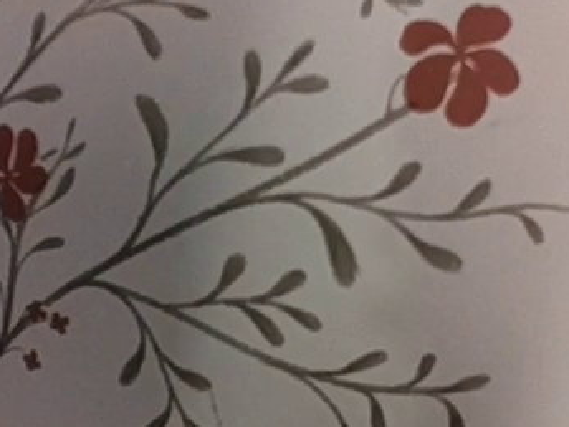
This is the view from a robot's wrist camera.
Prompt: How far apart are the spot at (x=336, y=305) and the spot at (x=447, y=50) in real space, point to point?
Response: The estimated distance from the spot at (x=447, y=50) to the spot at (x=336, y=305) is 4.1 cm.

Prompt: In this picture, how far from the camera is the spot at (x=159, y=174)?
Response: The scene depth at the spot at (x=159, y=174) is 8.5 cm.

Prompt: Estimate the camera's range to the spot at (x=521, y=353).
Response: The image puts the spot at (x=521, y=353) at a depth of 8.0 cm.

Prompt: What is the true 3D distance from the spot at (x=384, y=424) to the spot at (x=414, y=81)?
Response: The spot at (x=414, y=81) lies at a distance from the spot at (x=384, y=424) of about 5.3 cm.

Prompt: how far away is the spot at (x=159, y=70) from the camera in this shot
Response: The z-distance from the camera to the spot at (x=159, y=70) is 8.3 cm.

Prompt: Depth estimate for the spot at (x=384, y=424), please.
Response: Relative to the camera, the spot at (x=384, y=424) sits at a depth of 8.5 cm.

Prompt: From the camera, how far is the spot at (x=447, y=50)?
Response: The camera sees the spot at (x=447, y=50) at a depth of 7.6 cm.

